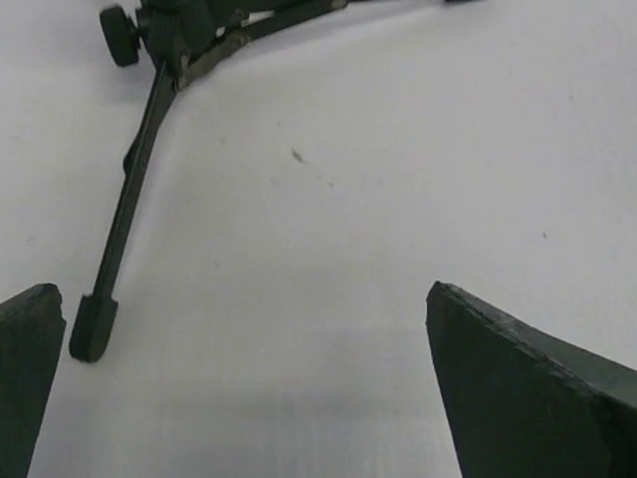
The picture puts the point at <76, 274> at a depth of 217 millimeters.
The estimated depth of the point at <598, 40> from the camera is 241 millimeters.
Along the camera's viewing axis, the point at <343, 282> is 210 millimeters out.
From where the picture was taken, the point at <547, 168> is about 222 millimeters away.
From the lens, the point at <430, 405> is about 194 millimeters away.
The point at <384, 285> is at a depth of 209 millimeters.
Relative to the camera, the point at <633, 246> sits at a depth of 210 millimeters.
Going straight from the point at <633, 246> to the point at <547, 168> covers 37 millimeters.
